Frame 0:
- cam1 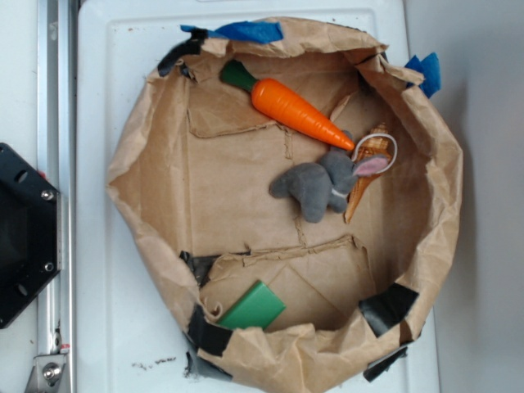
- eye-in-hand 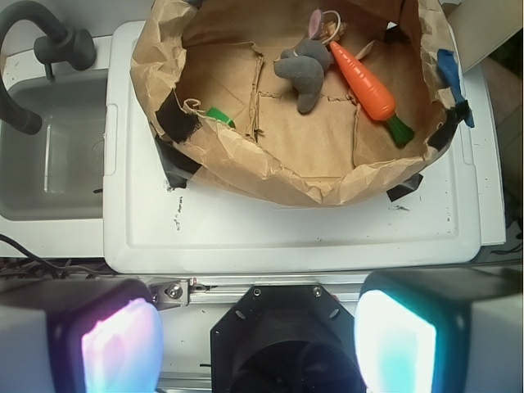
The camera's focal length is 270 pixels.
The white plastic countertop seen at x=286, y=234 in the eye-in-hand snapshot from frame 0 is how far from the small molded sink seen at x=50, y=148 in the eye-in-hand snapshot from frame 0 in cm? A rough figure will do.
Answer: The distance separating the small molded sink seen at x=50, y=148 in the eye-in-hand snapshot from frame 0 and the white plastic countertop seen at x=286, y=234 in the eye-in-hand snapshot from frame 0 is roughly 31 centimetres.
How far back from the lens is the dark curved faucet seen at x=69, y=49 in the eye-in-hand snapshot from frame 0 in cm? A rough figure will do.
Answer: The dark curved faucet seen at x=69, y=49 in the eye-in-hand snapshot from frame 0 lies at roughly 29 centimetres from the camera.
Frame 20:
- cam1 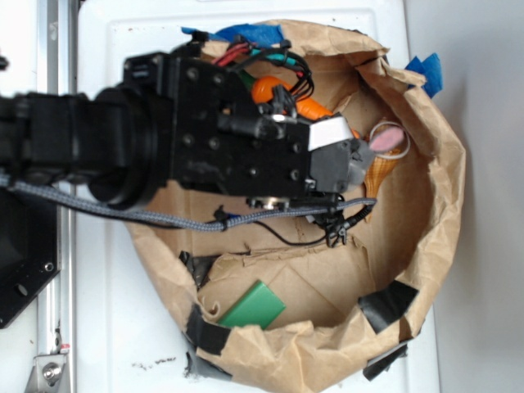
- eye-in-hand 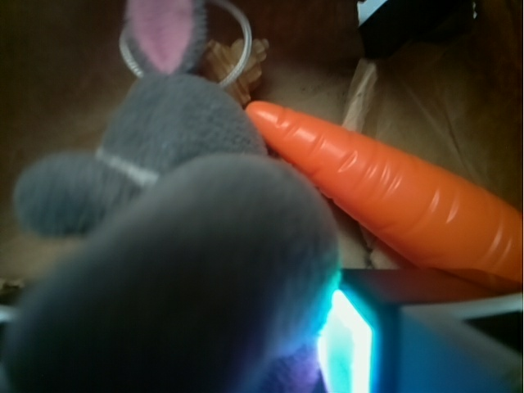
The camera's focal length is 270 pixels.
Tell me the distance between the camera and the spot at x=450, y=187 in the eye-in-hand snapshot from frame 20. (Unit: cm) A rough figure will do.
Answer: Along the camera's viewing axis, the spot at x=450, y=187 in the eye-in-hand snapshot from frame 20 is 6 centimetres out.
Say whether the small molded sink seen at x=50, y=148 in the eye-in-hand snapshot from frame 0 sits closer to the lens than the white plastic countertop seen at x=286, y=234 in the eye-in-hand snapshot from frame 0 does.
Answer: nope
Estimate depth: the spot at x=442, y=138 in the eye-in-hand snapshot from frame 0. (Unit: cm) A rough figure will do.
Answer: The spot at x=442, y=138 in the eye-in-hand snapshot from frame 0 lies at roughly 17 centimetres from the camera.
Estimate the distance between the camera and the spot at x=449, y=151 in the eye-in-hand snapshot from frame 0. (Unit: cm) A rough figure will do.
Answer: The camera depth at the spot at x=449, y=151 in the eye-in-hand snapshot from frame 0 is 28 centimetres.
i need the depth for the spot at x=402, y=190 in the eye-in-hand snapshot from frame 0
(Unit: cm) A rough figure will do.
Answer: The spot at x=402, y=190 in the eye-in-hand snapshot from frame 0 sits 27 centimetres from the camera.
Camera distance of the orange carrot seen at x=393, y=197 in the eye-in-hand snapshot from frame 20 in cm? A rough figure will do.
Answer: The estimated depth of the orange carrot seen at x=393, y=197 in the eye-in-hand snapshot from frame 20 from the camera is 6 centimetres.
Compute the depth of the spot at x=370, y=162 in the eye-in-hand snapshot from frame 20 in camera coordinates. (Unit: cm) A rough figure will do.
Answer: By my estimate, the spot at x=370, y=162 in the eye-in-hand snapshot from frame 20 is 6 centimetres from the camera.
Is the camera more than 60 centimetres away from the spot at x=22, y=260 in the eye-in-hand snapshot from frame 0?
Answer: nope
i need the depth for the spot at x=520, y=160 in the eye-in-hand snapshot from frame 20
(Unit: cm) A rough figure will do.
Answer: The z-distance from the camera to the spot at x=520, y=160 in the eye-in-hand snapshot from frame 20 is 9 centimetres.
